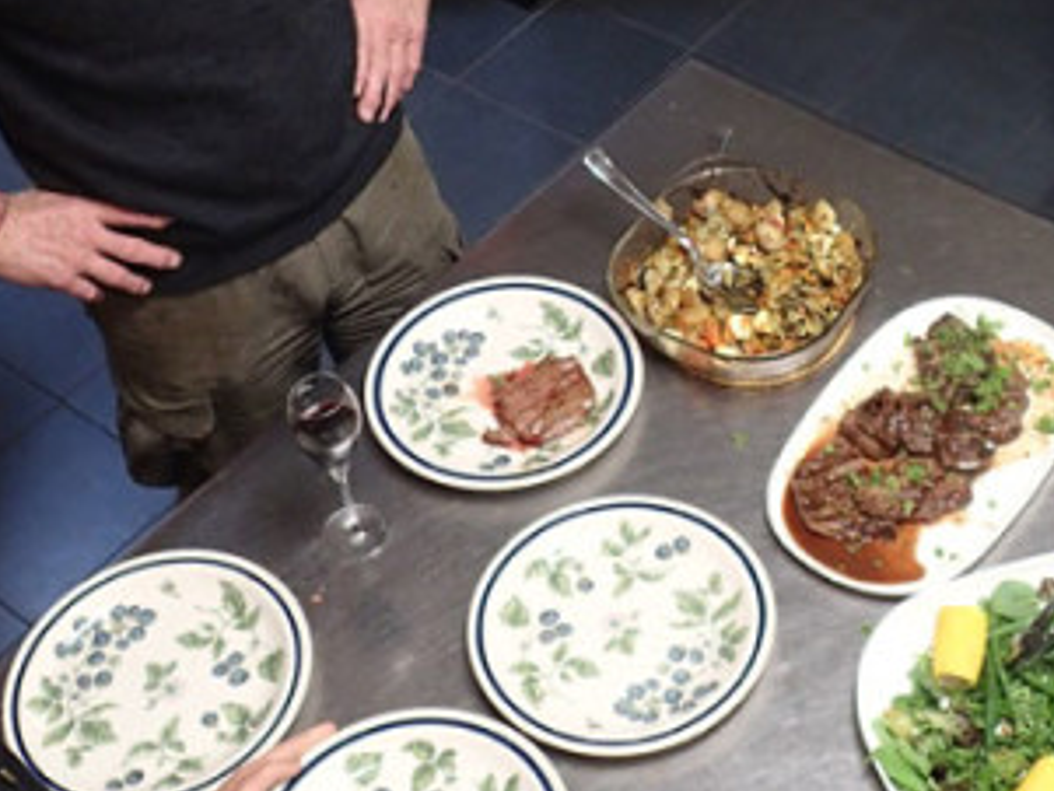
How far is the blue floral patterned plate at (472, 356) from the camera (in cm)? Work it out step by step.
Edges: (362, 380), (645, 380)
Physical size ≈ 27.7 cm
Size in the image = 645 − 362 = 283 px
Focal length ≈ 2080 px
Distance = focal length × physical size ÷ size in the image = 2080 × 27.7 ÷ 283 = 203.6 cm
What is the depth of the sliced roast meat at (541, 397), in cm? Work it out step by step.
Edges: (493, 423), (593, 384)
Physical size ≈ 10.3 cm
Size in the image = √((593 − 493)² + (423 − 384)²) = 107 px
Distance = focal length × physical size ÷ size in the image = 2080 × 10.3 ÷ 107 = 200.2 cm
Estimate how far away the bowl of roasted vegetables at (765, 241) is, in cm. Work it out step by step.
Edges: (605, 268), (875, 268)
Physical size ≈ 26.3 cm
Size in the image = 875 − 605 = 270 px
Distance = focal length × physical size ÷ size in the image = 2080 × 26.3 ÷ 270 = 202.6 cm
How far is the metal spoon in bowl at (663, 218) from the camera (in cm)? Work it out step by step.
Edges: (582, 161), (757, 302)
Physical size ≈ 22.0 cm
Size in the image = √((757 − 582)² + (302 − 161)²) = 225 px
Distance = focal length × physical size ÷ size in the image = 2080 × 22.0 ÷ 225 = 203.4 cm
